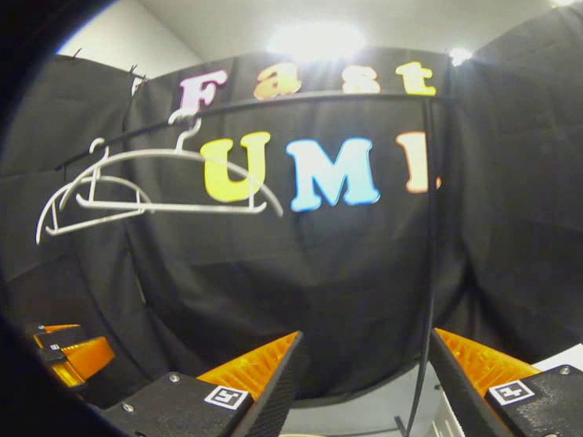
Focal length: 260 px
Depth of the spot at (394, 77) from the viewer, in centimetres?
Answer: Around 100.5 cm.
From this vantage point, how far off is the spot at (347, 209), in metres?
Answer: Around 0.991 m.
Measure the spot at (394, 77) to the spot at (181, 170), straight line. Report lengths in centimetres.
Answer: Around 115.1 cm.
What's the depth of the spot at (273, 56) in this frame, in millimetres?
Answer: Around 1090 mm.
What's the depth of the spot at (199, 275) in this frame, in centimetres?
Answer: Around 104.7 cm.
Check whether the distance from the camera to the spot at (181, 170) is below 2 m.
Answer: Yes.
